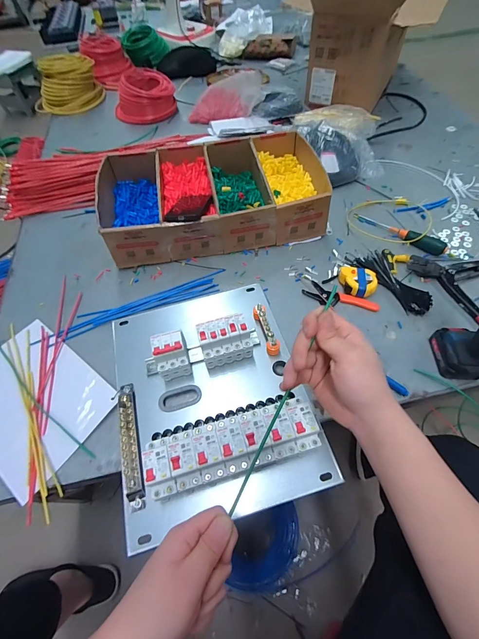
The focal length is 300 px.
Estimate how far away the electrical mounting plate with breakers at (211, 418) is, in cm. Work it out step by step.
Opposite edges: (126, 551), (343, 476)
Actual size ~ 39.7 cm
Apparent size = sqrt((343 - 126)**2 + (551 - 476)**2) = 230 px
Depth = focal length * actual size / apparent size = 300 * 39.7 / 230 = 51.8 cm
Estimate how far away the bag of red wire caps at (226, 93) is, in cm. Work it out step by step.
Opposite edges: (193, 107), (263, 93)
Actual size ~ 26.1 cm
Apparent size = sqrt((263 - 193)**2 + (107 - 93)**2) = 71 px
Depth = focal length * actual size / apparent size = 300 * 26.1 / 71 = 110.3 cm
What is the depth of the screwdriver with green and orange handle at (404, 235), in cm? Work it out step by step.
Opposite edges: (357, 215), (445, 253)
Actual size ~ 23.3 cm
Apparent size = sqrt((445 - 357)**2 + (253 - 215)**2) = 96 px
Depth = focal length * actual size / apparent size = 300 * 23.3 / 96 = 72.8 cm
